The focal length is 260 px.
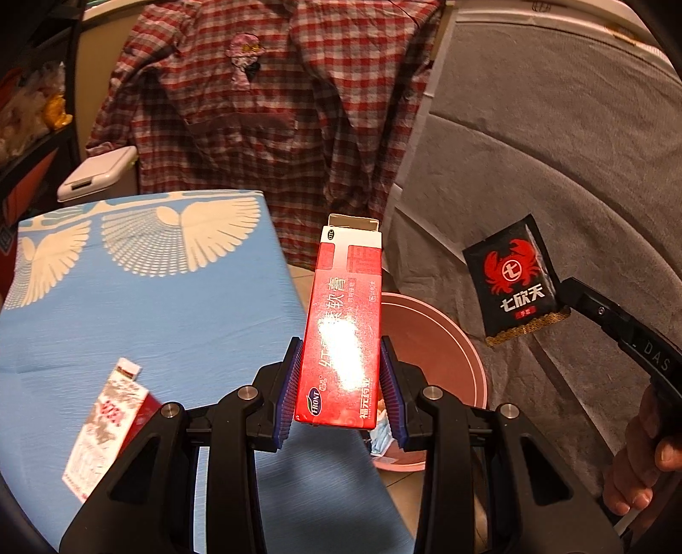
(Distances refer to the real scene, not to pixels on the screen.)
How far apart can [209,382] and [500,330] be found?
0.24 metres

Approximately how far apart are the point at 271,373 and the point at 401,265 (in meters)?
0.42

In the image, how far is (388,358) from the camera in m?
0.10

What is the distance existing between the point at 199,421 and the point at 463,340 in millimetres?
363

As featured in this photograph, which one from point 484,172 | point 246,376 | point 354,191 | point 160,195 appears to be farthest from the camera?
point 354,191

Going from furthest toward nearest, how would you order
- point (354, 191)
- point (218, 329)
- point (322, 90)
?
point (354, 191), point (322, 90), point (218, 329)

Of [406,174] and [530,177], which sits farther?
[406,174]

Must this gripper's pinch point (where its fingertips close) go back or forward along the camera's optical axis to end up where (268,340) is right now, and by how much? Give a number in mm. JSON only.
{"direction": "forward", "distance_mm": 100}

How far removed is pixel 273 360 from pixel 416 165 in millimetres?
383

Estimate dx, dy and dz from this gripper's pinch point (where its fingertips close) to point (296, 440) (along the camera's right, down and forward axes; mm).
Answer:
(-35, 89, 40)

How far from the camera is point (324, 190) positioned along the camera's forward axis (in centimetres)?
55.6

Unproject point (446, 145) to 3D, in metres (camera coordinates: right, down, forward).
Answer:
(0.163, -0.206, 0.350)

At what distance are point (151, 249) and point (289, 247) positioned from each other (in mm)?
473

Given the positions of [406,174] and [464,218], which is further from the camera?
[406,174]

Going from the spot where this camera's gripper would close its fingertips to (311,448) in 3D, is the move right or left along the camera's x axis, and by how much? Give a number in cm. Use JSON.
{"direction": "left", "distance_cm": 2.3}

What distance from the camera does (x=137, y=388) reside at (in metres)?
0.13

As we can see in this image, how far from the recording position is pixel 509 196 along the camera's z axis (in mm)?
276

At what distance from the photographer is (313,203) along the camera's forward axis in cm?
64.6

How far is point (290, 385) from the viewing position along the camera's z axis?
90 millimetres

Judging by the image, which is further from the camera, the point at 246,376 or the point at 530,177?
the point at 530,177

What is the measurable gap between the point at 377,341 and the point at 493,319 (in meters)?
0.12

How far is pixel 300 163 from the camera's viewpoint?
56.0cm

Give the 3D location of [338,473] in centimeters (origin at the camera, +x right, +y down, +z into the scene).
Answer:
(-0.3, 14.6, 15.6)

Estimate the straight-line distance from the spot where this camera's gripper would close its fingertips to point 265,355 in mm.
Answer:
116

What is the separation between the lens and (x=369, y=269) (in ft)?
0.43

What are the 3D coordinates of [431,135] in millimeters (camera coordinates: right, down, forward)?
(148, -234, 370)

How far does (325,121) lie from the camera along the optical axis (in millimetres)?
444
